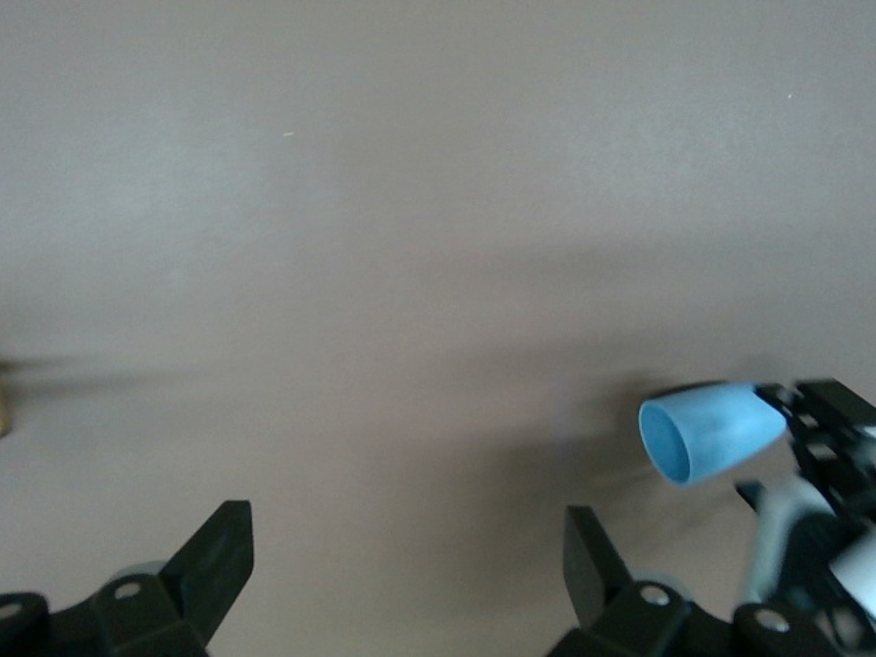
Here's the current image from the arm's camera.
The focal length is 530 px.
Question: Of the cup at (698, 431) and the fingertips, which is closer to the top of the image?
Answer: the cup at (698, 431)

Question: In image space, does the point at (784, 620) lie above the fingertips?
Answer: no

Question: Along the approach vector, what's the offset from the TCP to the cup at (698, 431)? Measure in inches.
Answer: 10.1 inches

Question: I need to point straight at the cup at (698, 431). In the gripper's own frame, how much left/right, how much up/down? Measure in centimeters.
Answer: right: 21.5 centimeters / down: 3.9 centimeters

